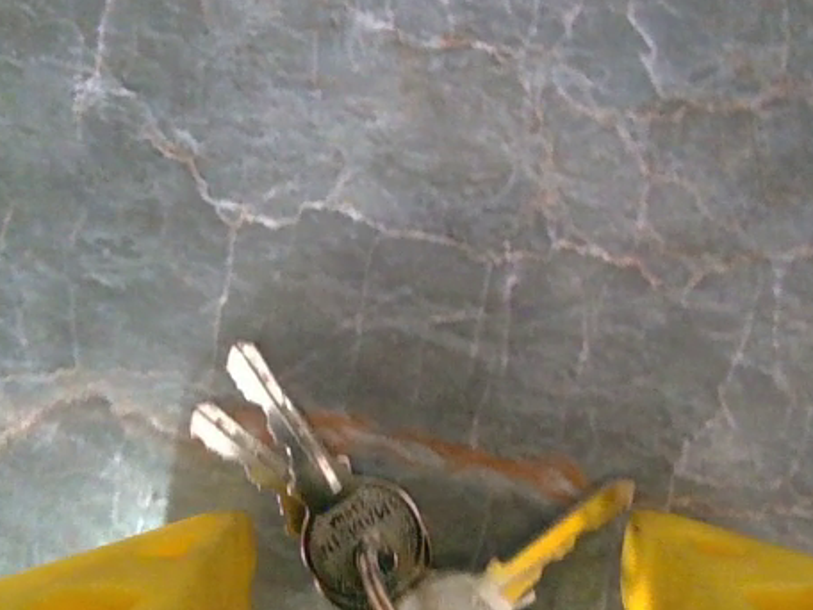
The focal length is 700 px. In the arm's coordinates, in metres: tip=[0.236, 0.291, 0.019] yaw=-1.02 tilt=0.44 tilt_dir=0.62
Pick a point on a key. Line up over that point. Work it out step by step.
Key: at (471, 605)
Going straight down, the gripper lands at: (440, 537)
Offset right in the picture ≈ 0.004 m
Offset up in the picture ≈ -0.008 m
Picture right, in the arm's axes = (cos(yaw), sin(yaw)) = (cos(-1.02), sin(-1.02)) = (0.523, -0.852)
Picture up, in the arm's axes = (-sin(yaw), cos(yaw)) = (0.852, 0.523)
Move = offset right · picture right + offset up · picture up = 0.004 · (0.523, -0.852) + (-0.008) · (0.852, 0.523) = (-0.005, -0.008) m
Target = tip + move = (0.236, 0.291) + (-0.005, -0.008) = (0.231, 0.283) m
Distance to move = √((-0.005)² + (-0.008)²) = 0.009 m
Already lined up (within 0.02 m)? 0.009 < 0.02, so yes
